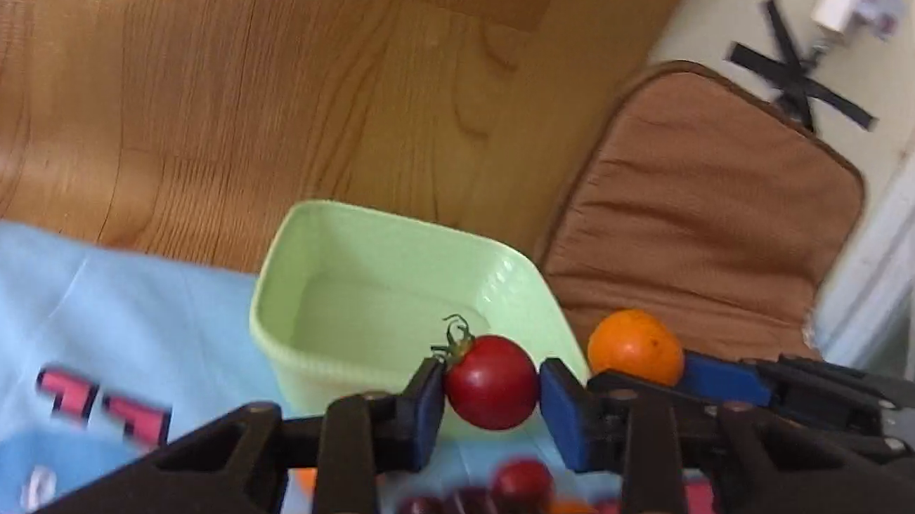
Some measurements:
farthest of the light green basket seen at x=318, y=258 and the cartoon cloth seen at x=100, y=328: the light green basket
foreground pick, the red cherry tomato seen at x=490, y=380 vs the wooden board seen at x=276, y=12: the red cherry tomato
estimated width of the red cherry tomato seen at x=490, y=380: 0.026m
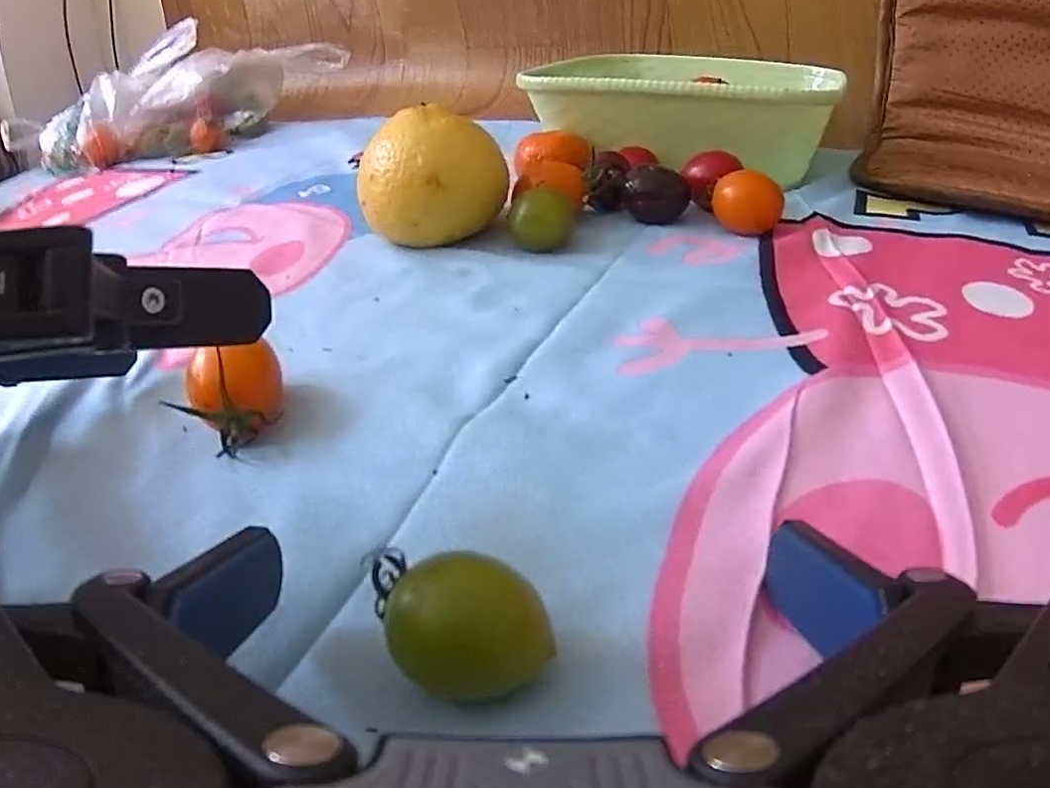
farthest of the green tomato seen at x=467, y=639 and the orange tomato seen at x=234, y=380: the orange tomato
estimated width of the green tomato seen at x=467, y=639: 0.029m
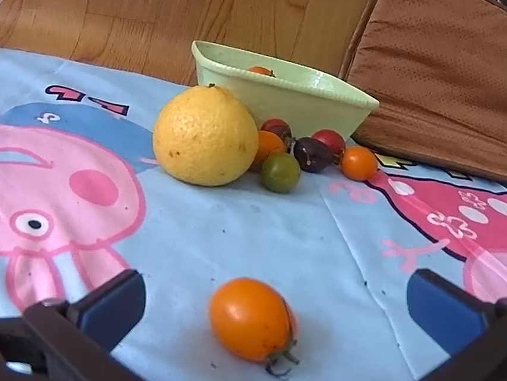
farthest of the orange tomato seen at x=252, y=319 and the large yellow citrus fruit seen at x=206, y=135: the large yellow citrus fruit
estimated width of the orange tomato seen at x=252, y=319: 0.029m
